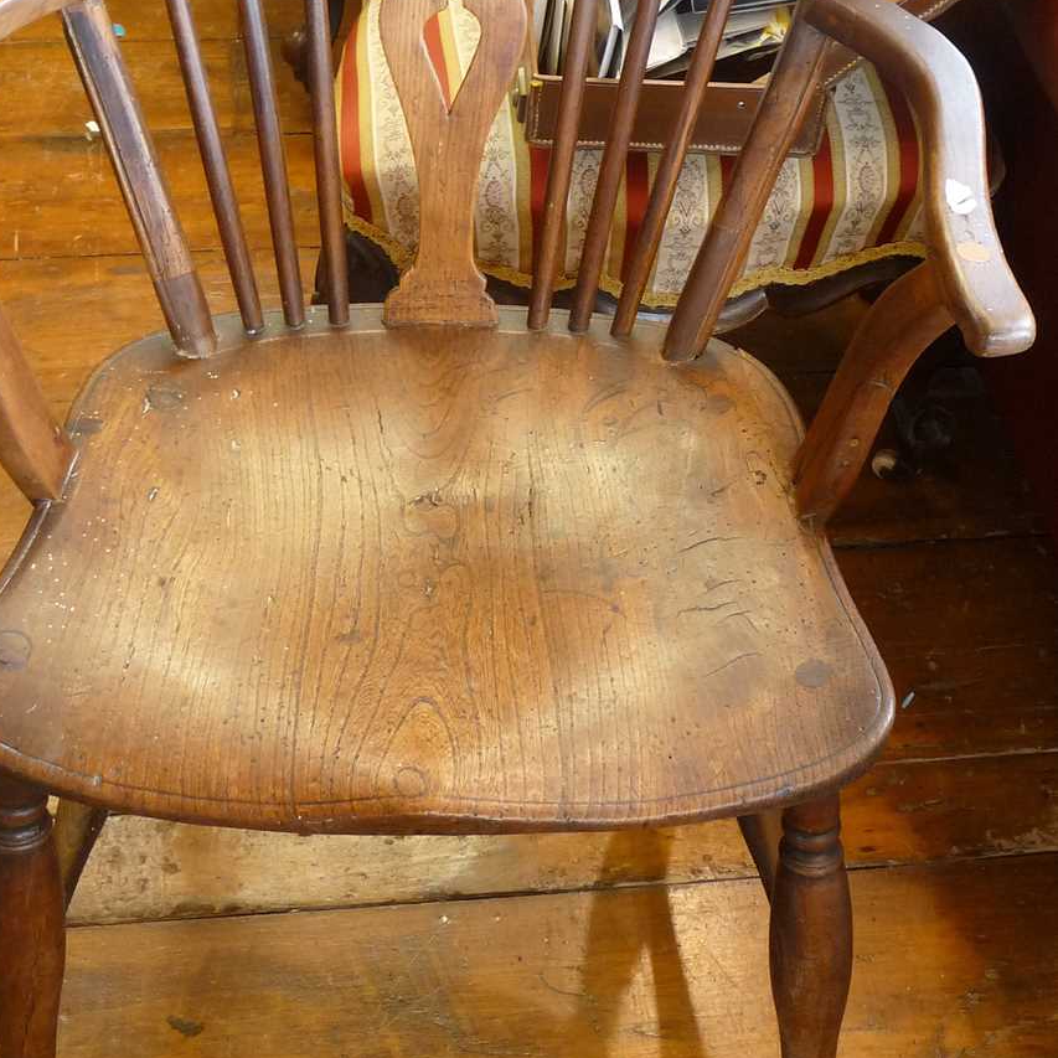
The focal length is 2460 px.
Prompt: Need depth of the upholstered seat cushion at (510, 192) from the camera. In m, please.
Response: ~1.83 m.

